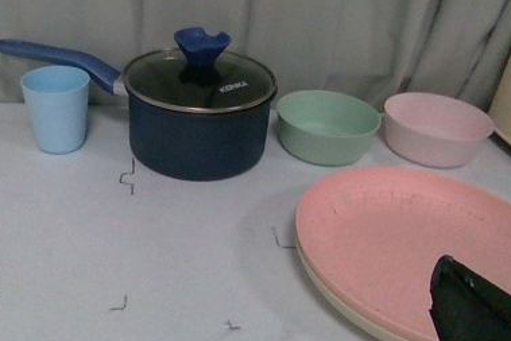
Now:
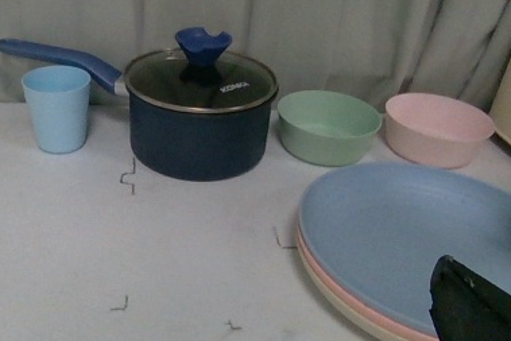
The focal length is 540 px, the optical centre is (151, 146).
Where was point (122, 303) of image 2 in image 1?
[120, 304]
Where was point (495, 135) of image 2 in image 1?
[494, 134]
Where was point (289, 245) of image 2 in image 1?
[288, 246]
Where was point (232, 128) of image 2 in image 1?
[231, 128]
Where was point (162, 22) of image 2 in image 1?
[161, 22]
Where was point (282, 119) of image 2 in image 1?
[281, 119]
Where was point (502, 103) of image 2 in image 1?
[501, 102]
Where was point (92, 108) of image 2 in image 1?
[91, 108]
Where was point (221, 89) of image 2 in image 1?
[220, 89]
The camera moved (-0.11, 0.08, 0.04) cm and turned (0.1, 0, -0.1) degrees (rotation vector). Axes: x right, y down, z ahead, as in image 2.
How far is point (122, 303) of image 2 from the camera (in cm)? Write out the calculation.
Match in image 1: (120, 304)
Lens distortion: small
Corrected for the turn = (120, 304) rotated by (-0.1, 0, 0.1) degrees = (120, 305)
Disparity in x = 120 - 122 = -2 px, too small to triangulate
Depth ~ 43.1 cm
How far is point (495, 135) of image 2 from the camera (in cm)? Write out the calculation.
Match in image 1: (494, 134)
Lens distortion: small
Corrected for the turn = (494, 134) rotated by (-0.1, 0, 0.1) degrees = (494, 136)
Disparity in x = 494 - 495 = -1 px, too small to triangulate
Depth ~ 68.5 cm
